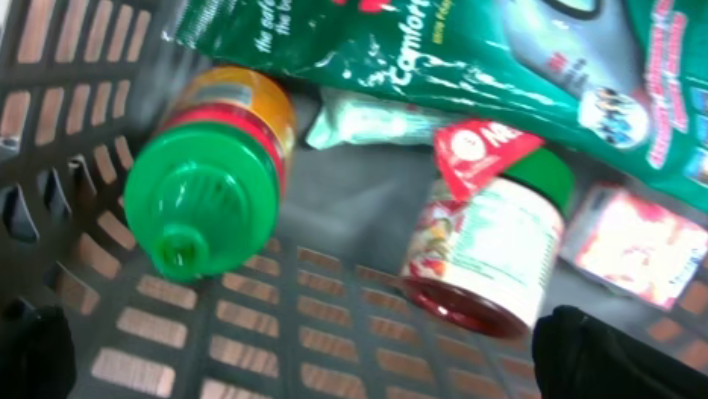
Is the red packet at 479,147 rightward of where the gripper currently is? Yes or no?
yes
how should the end effector move to reach the basket at 8,73, relative to itself
About 8.6 centimeters left, 3.3 centimeters up and 6.5 centimeters forward.
